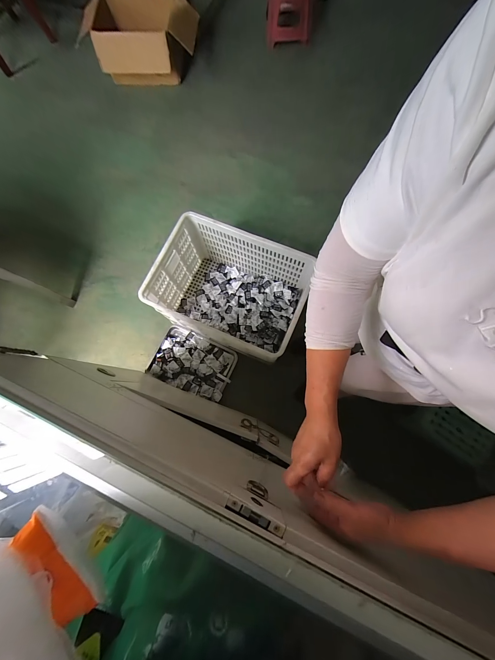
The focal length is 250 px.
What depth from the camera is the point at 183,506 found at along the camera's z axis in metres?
0.292

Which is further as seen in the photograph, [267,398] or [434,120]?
[267,398]

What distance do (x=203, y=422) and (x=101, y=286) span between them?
3.557 ft

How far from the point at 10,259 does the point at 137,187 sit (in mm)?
770

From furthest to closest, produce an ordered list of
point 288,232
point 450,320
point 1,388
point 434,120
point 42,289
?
point 288,232 > point 42,289 > point 1,388 > point 450,320 > point 434,120

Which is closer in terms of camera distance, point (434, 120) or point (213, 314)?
point (434, 120)

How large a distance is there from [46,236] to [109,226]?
309mm

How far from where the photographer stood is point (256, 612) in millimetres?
313

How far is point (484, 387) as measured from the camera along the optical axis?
0.210m

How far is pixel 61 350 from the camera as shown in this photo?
1.269 meters

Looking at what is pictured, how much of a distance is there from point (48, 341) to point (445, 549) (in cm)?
172.0

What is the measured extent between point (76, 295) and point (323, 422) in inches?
57.49

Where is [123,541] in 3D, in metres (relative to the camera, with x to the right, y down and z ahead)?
(-0.202, 0.344, 0.403)

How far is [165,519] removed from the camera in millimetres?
292

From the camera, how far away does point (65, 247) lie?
1.372 meters

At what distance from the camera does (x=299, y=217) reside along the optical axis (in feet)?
4.676

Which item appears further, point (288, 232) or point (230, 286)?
point (288, 232)

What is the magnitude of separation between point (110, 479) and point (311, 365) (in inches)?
11.50

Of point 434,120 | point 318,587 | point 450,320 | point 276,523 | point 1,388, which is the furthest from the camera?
point 1,388

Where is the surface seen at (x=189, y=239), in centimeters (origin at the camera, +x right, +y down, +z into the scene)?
(-26.4, -41.3, 113.5)

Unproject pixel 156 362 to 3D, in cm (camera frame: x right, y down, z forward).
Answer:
(-45.1, 16.2, 122.8)

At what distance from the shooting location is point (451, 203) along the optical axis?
0.170 m

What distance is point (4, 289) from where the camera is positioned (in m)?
1.217
